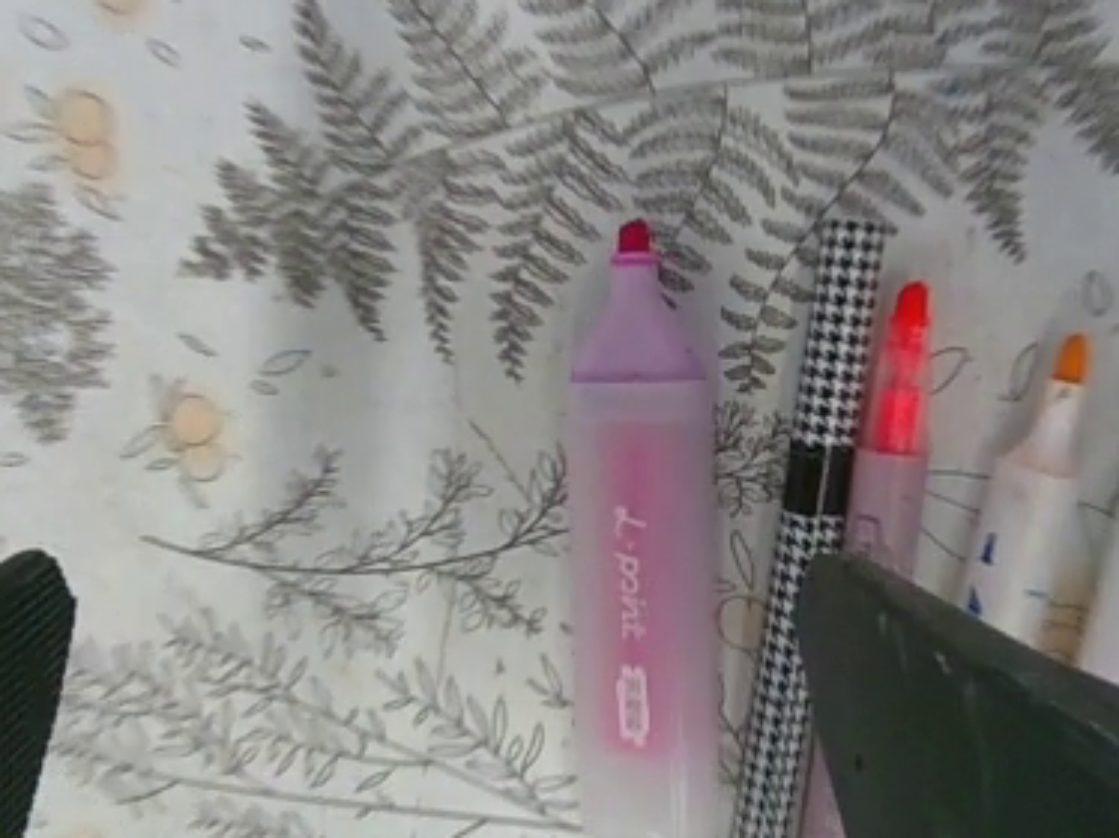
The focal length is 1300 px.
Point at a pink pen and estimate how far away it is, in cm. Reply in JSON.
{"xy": [638, 450], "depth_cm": 20.2}
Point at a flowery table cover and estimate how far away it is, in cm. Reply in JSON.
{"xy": [127, 46], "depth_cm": 23.6}
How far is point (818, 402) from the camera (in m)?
0.198
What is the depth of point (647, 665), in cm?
21.7
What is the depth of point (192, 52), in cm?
23.2
